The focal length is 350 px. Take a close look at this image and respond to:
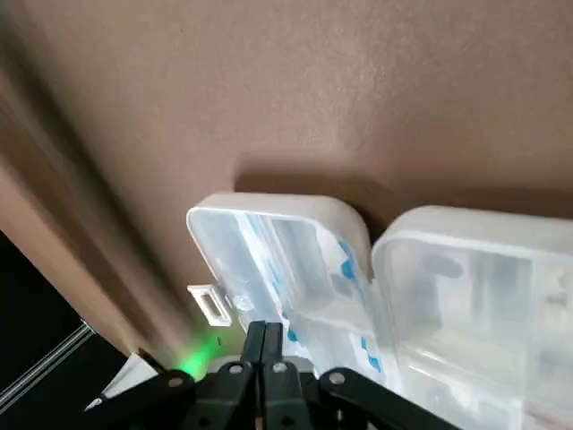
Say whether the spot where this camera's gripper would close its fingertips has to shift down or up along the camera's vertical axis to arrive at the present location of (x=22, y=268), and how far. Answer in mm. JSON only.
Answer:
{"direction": "down", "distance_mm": 107}

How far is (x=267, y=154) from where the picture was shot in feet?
0.406

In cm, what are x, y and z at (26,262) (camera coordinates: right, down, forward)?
(-82.3, 14.6, 108.3)

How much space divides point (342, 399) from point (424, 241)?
49 mm

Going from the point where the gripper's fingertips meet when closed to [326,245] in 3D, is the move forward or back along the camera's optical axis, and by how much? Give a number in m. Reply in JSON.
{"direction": "back", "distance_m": 0.029}

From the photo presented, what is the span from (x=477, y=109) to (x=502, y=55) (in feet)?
0.037

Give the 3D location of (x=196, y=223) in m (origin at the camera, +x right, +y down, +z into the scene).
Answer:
(-0.041, 0.003, 0.156)

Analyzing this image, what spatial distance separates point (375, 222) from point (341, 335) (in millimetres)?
59

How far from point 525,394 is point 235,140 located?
0.122m

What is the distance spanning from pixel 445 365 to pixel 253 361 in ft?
0.205

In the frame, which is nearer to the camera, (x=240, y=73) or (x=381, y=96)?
(x=381, y=96)

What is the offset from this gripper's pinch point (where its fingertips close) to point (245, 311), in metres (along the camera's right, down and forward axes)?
(-0.014, -0.004, 0.031)

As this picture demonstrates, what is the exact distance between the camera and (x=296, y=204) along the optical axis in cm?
11.7

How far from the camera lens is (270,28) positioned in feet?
0.304

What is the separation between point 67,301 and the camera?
1.068 m

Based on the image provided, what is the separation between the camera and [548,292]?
7.6 centimetres

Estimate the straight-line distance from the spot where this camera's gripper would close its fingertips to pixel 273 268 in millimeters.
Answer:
31

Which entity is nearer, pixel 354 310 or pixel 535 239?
pixel 535 239

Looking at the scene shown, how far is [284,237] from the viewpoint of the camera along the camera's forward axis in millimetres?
140

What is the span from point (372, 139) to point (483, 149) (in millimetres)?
28

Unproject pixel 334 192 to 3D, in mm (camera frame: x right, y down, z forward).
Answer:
(15, -8, 115)

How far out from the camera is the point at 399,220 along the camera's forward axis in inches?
3.59

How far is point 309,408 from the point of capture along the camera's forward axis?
0.309ft

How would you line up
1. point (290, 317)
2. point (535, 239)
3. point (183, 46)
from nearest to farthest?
point (535, 239) < point (183, 46) < point (290, 317)

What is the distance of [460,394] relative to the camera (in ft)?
0.369

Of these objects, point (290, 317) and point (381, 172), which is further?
point (290, 317)

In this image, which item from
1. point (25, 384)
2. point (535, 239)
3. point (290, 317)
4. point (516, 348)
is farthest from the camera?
point (25, 384)
